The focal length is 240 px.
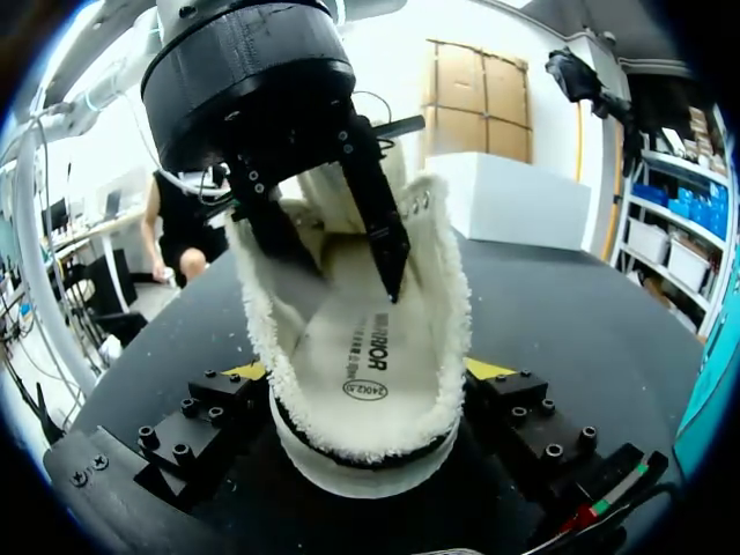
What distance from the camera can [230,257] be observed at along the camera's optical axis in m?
0.281

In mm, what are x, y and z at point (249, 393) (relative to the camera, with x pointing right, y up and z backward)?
(-43, -43, -73)

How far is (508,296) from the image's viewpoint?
0.206 m

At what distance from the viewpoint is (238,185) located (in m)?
0.106

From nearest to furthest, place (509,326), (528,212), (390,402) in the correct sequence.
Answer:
(390,402), (509,326), (528,212)

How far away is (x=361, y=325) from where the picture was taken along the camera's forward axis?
0.427 ft

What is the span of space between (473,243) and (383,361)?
0.307m

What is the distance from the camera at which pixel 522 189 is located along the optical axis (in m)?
0.335

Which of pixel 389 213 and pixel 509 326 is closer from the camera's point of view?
pixel 389 213

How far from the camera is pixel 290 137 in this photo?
96 mm

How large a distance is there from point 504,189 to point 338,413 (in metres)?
0.397

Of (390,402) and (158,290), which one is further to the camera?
(158,290)

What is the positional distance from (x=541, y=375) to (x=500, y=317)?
6.7cm

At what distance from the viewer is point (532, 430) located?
0.154ft

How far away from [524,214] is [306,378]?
1.379ft

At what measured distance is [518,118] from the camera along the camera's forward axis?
119.1 centimetres

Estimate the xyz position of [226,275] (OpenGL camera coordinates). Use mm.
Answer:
(-155, -1, -232)

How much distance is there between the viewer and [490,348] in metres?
0.144

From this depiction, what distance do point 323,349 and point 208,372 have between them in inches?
2.12

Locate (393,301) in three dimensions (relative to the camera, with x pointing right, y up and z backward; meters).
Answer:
(0.014, -0.016, -0.147)

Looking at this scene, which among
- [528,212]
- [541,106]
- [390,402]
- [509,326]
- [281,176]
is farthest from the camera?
[541,106]

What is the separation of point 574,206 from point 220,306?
1.869 feet

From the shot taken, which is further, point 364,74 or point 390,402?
point 364,74
